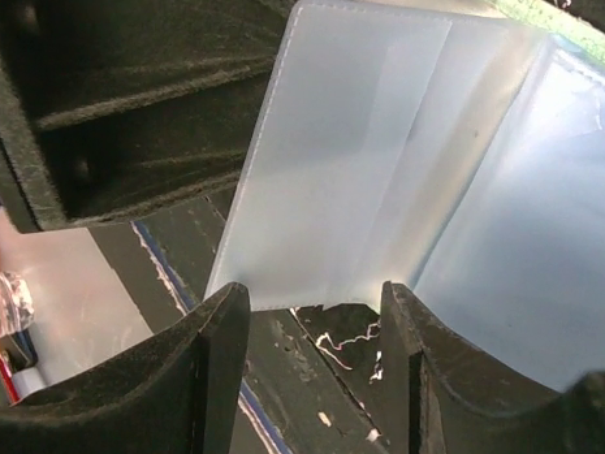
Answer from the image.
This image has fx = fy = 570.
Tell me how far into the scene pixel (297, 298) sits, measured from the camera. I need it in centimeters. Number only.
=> 15.7
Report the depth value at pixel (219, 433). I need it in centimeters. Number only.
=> 11.1
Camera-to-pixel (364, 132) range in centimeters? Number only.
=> 12.5
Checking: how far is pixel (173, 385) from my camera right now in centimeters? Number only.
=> 8.3
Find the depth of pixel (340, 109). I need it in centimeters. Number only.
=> 11.9
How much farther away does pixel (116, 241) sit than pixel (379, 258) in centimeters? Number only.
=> 20.5
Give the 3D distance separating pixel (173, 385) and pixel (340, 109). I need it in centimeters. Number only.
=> 6.5
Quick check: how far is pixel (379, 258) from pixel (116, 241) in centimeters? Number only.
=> 24.7
